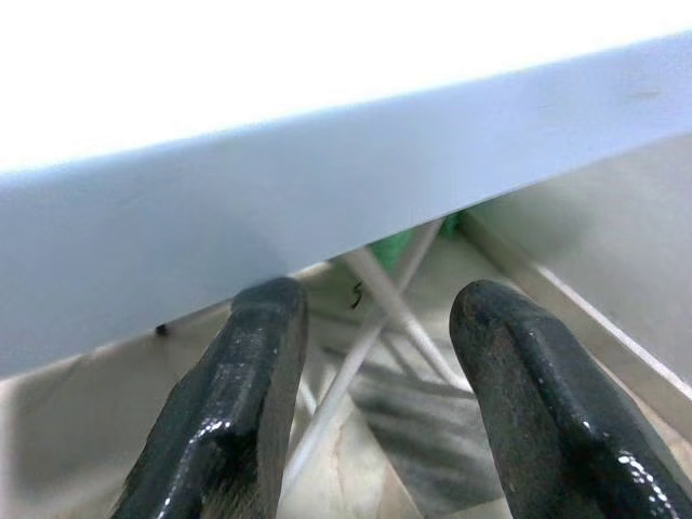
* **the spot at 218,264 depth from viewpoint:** 8.5 cm.
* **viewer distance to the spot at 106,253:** 7.3 cm.
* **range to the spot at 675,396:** 80.4 cm.
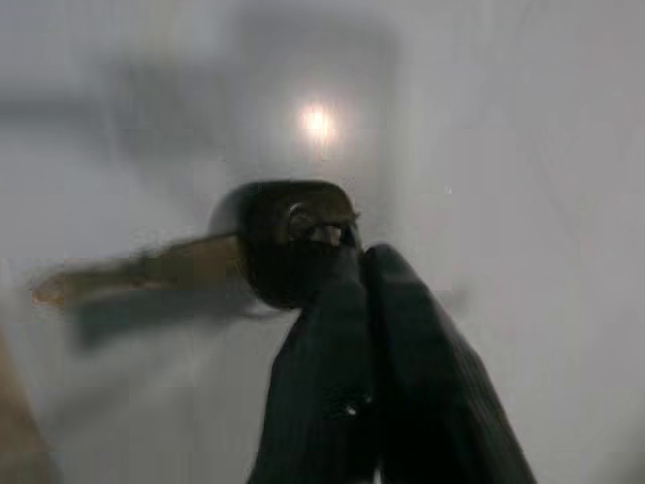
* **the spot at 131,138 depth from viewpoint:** 9.3 cm.
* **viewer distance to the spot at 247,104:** 10.3 cm.
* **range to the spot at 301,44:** 10.6 cm.
